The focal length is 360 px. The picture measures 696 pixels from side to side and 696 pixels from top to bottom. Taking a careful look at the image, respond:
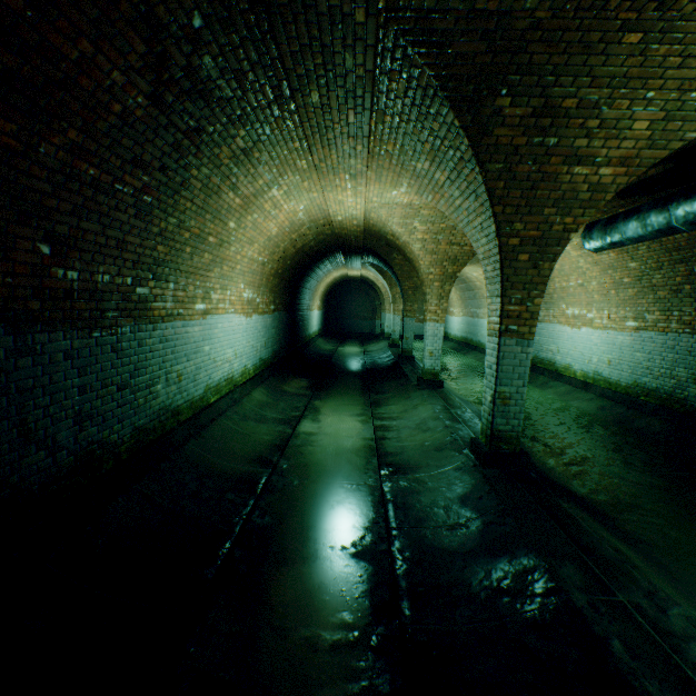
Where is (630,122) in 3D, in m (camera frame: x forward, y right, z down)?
(3.51, 2.77, -2.20)

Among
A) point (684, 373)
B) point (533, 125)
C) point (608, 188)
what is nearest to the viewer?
point (533, 125)

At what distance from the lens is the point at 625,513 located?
4.59m

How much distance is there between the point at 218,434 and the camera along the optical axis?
604 cm

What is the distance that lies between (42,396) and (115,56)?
2.73m

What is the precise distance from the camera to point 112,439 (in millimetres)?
3952

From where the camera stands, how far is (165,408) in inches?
198

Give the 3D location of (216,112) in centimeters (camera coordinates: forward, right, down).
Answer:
(369, -137, -244)

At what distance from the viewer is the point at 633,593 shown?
280cm

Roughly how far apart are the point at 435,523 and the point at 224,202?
525 centimetres

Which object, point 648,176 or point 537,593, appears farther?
point 648,176

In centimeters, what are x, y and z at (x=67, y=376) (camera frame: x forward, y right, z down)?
(327, -259, 26)

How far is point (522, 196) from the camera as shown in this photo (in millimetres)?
4147

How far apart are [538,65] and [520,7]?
0.58 m

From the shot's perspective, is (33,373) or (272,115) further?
(272,115)

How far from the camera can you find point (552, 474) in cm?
547

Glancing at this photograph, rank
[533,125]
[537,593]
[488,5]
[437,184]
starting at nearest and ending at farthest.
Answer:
1. [488,5]
2. [537,593]
3. [533,125]
4. [437,184]

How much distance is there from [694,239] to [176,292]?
926 centimetres

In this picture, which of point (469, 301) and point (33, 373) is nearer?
point (33, 373)

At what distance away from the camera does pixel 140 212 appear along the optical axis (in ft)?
12.8

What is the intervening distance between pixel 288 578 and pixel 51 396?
2.72 meters

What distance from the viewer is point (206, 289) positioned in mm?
6056

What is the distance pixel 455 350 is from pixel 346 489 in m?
18.6
